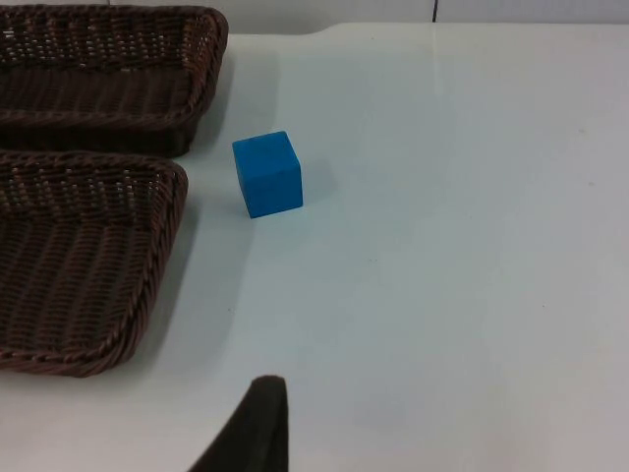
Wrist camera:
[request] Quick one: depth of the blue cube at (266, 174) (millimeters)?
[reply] 491mm or so.
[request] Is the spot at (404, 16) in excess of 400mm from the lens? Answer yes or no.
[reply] Yes
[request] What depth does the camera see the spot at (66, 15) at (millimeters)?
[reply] It's about 628mm away.
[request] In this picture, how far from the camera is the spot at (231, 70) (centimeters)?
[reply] Somewhere near 66.9cm.
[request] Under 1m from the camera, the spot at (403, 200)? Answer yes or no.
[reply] Yes
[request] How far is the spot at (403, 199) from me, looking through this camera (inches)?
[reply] Around 21.0in.
